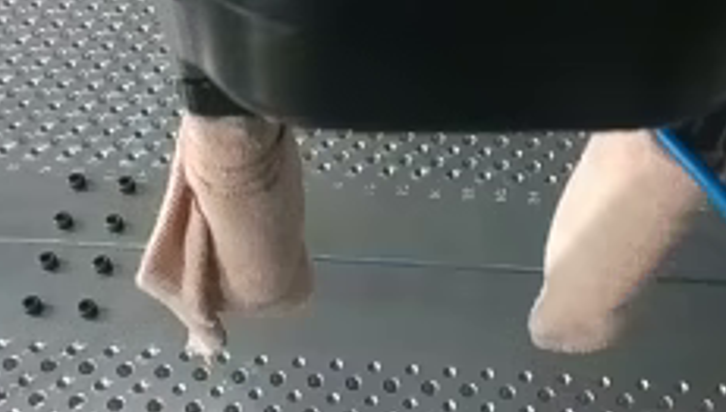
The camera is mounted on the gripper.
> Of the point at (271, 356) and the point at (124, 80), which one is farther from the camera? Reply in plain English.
In this photo, of the point at (124, 80) and the point at (271, 356), the more distant one is the point at (124, 80).
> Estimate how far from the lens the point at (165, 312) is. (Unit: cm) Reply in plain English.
Along the camera's viewing axis, the point at (165, 312) is 52.2 cm out.
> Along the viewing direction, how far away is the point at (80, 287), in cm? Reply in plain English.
In camera coordinates, the point at (80, 287) has a depth of 53.4 cm.
